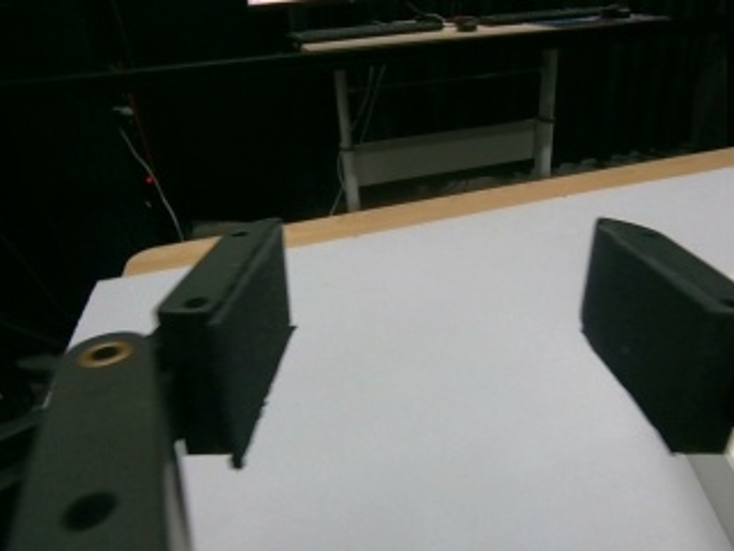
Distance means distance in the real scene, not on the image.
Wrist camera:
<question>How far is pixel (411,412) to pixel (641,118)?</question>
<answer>Approximately 8.7 ft.</answer>
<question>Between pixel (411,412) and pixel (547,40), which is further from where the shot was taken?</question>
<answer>Pixel (547,40).</answer>
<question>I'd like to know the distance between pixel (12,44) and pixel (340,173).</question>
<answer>Approximately 3.4 ft.</answer>
